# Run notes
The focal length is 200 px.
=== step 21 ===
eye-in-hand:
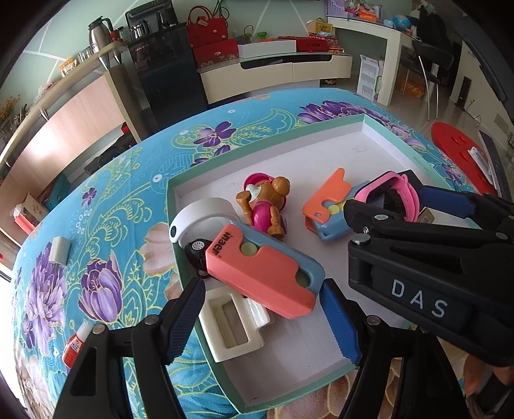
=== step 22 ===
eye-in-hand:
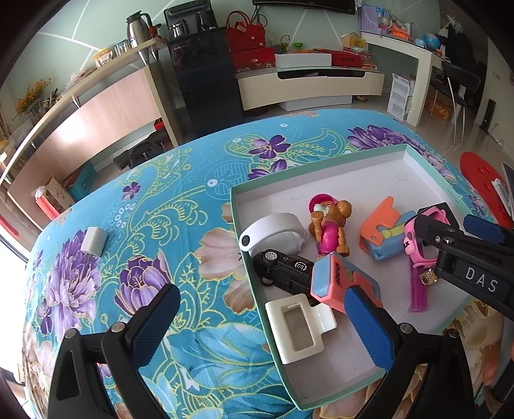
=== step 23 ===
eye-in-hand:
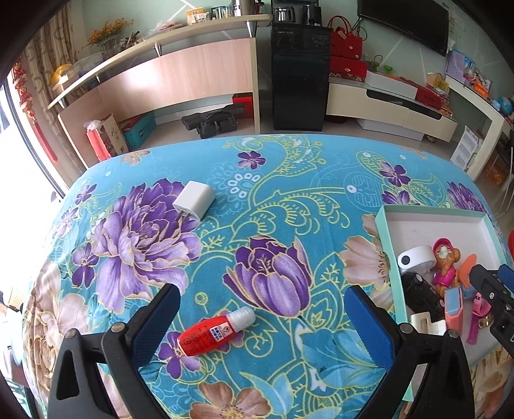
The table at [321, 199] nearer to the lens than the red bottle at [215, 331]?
No.
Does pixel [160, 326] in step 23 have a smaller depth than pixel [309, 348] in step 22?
Yes.
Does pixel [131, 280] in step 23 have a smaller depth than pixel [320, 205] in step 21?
No.
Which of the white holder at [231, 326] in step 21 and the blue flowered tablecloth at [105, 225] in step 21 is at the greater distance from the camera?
blue flowered tablecloth
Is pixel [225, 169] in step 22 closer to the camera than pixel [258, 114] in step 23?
Yes.
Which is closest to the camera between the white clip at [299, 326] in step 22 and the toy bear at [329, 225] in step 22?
white clip
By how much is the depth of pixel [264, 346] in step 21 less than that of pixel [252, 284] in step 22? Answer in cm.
2.8
